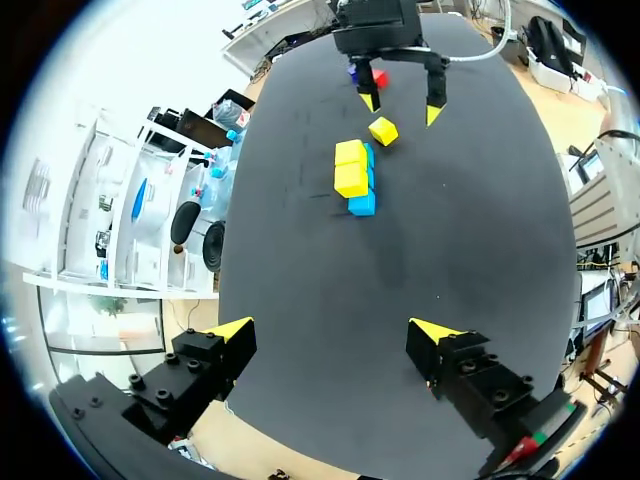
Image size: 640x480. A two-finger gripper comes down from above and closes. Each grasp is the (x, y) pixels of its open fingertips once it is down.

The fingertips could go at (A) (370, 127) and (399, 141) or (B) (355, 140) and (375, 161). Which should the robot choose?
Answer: A

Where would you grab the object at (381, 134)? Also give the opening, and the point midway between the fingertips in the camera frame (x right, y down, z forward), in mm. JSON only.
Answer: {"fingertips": [[373, 144], [396, 124]], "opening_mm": 54, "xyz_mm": [89, -177, 298]}

